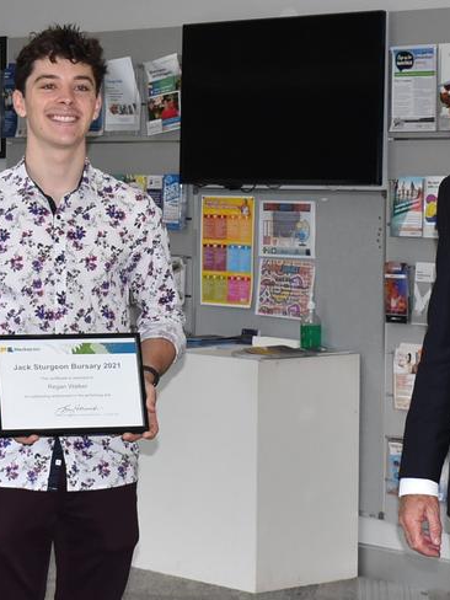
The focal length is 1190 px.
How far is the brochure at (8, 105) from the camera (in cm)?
529.7
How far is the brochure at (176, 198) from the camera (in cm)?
481.6
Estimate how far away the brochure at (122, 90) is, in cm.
494.1
